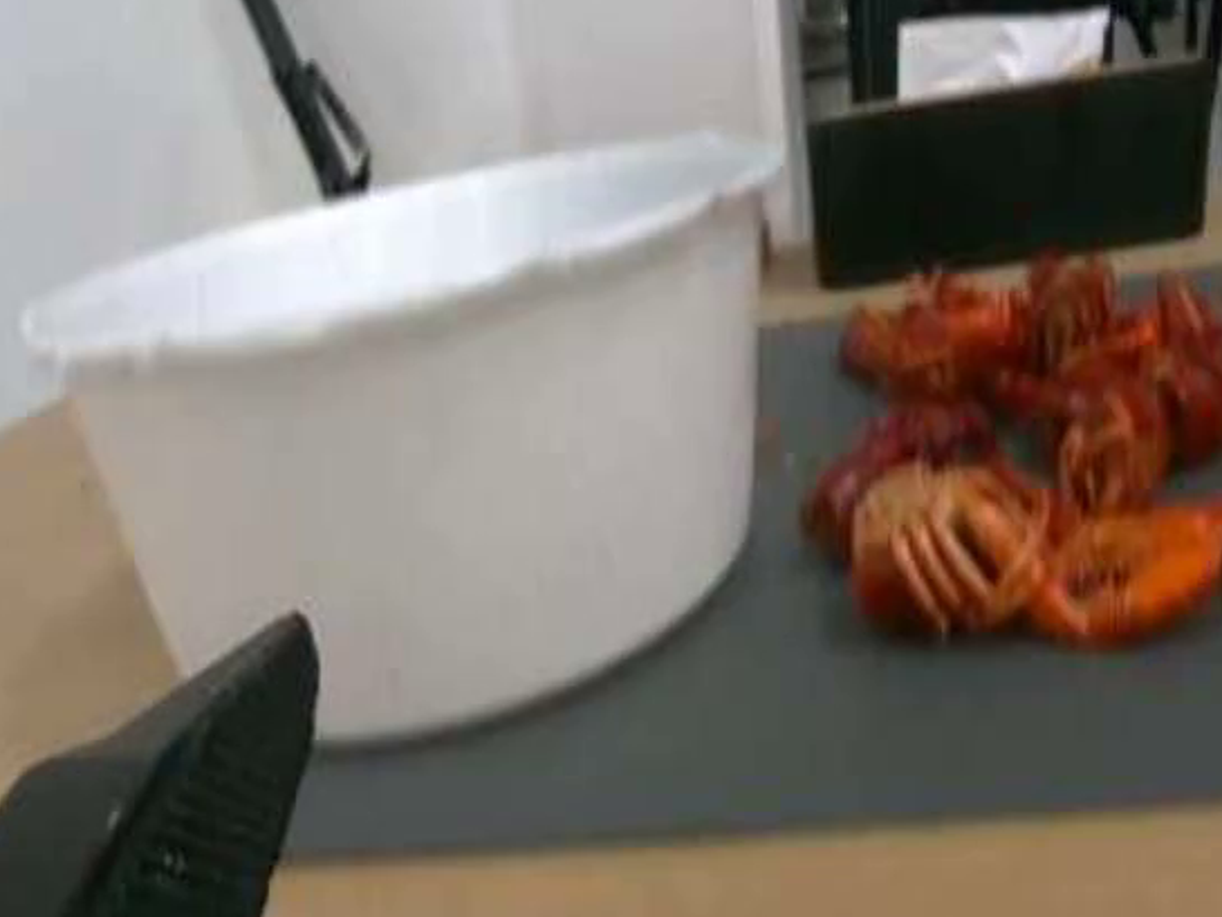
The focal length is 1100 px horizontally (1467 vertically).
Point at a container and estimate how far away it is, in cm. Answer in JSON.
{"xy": [438, 420], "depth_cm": 25.9}
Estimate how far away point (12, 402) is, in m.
0.89
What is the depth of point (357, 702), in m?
0.29
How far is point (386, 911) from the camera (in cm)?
24.8
